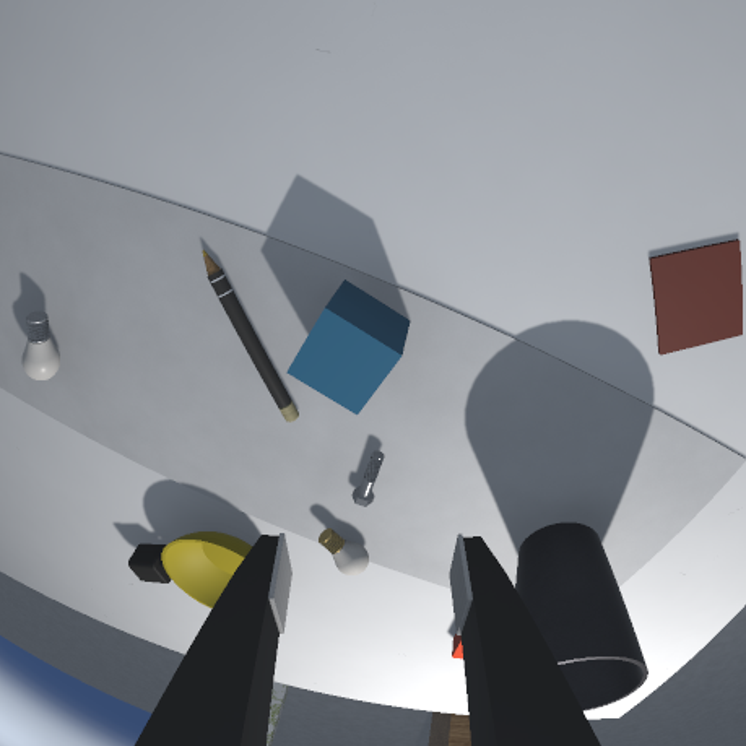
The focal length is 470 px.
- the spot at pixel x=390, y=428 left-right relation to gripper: right
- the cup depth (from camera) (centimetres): 22.3
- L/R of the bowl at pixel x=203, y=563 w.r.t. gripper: left
